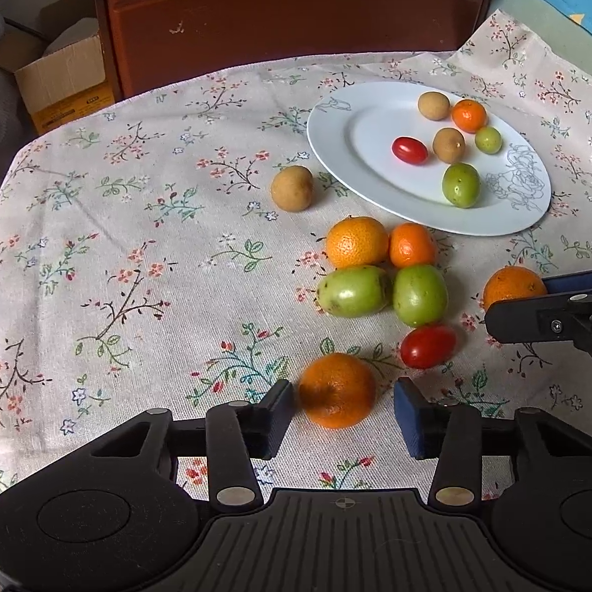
Say the depth of the white plate at (355, 124).
Roughly 287 millimeters.
Please report the distance between the lens and the red cherry tomato at (427, 348).
I'd say 174 millimeters.
Give your best guess for how wide the red cherry tomato at (427, 348) is.
That'd be about 20 millimeters.
Along the viewing direction, how far away is the orange at (335, 386)?
Close to 150 millimeters.
